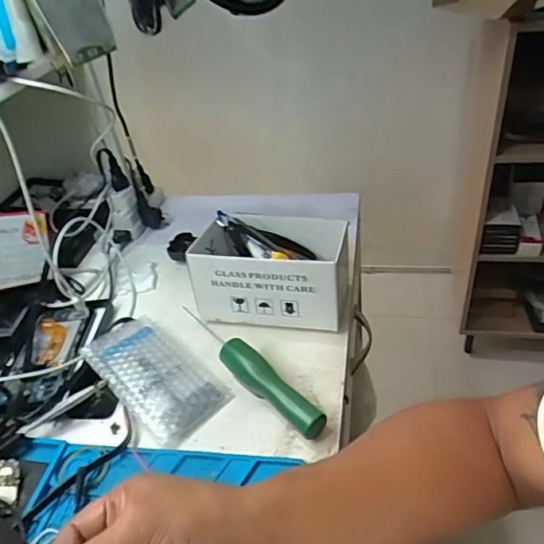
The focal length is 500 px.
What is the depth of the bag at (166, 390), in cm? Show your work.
Opposite edges: (114, 328), (200, 427)
Physical span across the line of sight ≈ 14.6 cm
Apparent span = √((200 - 114)² + (427 - 328)²) = 131 px
Distance = focal length × physical span / apparent span = 500 × 14.6 / 131 = 55.7 cm
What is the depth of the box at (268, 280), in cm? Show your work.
Opposite edges: (188, 271), (348, 271)
Physical span across the line of sight ≈ 19.7 cm
Apparent span = 348 - 188 = 160 px
Distance = focal length × physical span / apparent span = 500 × 19.7 / 160 = 61.6 cm
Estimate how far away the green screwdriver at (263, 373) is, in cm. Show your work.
Opposite edges: (182, 306), (320, 435)
Physical span across the line of sight ≈ 20.2 cm
Apparent span = √((320 - 182)² + (435 - 306)²) = 189 px
Distance = focal length × physical span / apparent span = 500 × 20.2 / 189 = 53.4 cm
